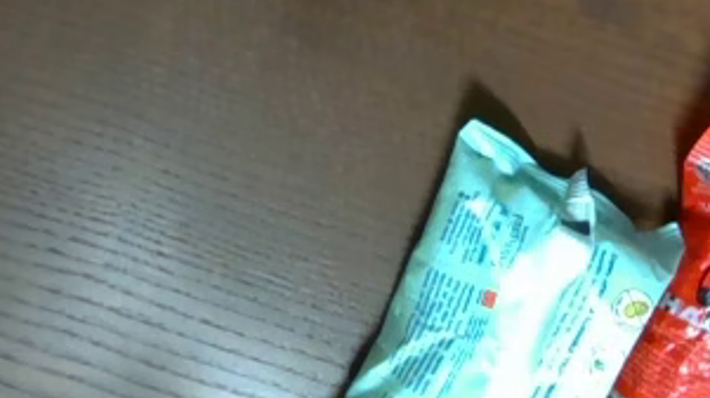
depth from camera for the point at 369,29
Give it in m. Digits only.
0.246

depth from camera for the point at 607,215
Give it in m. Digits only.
0.248

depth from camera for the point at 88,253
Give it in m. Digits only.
0.256

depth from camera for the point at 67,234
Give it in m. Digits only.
0.254

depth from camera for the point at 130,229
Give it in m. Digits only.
0.255

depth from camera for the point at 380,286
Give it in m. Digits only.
0.265

